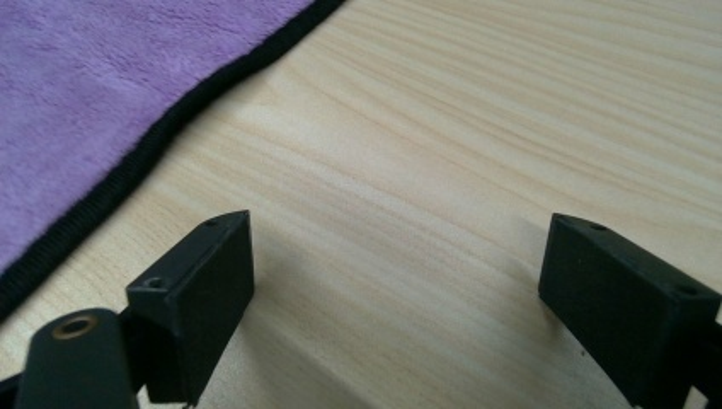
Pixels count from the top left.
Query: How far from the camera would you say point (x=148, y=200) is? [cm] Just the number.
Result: 11.7
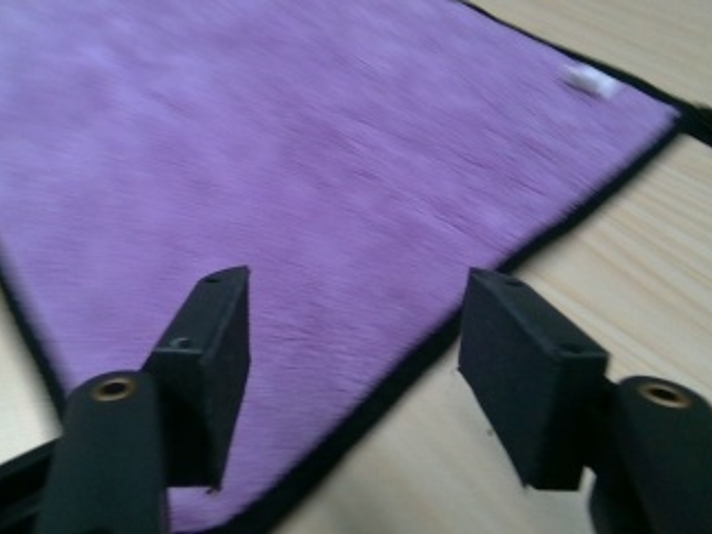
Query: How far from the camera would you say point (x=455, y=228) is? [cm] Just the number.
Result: 19.8
